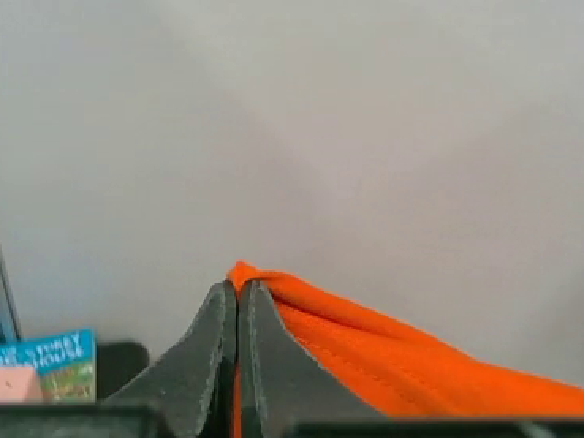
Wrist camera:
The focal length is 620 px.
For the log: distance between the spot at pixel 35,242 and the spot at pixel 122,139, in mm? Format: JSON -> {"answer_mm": 177}
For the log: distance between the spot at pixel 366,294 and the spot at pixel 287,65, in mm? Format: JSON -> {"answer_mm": 327}
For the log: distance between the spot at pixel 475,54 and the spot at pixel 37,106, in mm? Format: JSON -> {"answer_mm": 471}
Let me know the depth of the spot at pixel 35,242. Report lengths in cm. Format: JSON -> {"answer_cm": 72.8}
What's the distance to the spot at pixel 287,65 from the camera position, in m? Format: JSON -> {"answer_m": 0.654}
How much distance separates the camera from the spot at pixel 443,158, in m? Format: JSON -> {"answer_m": 0.733}
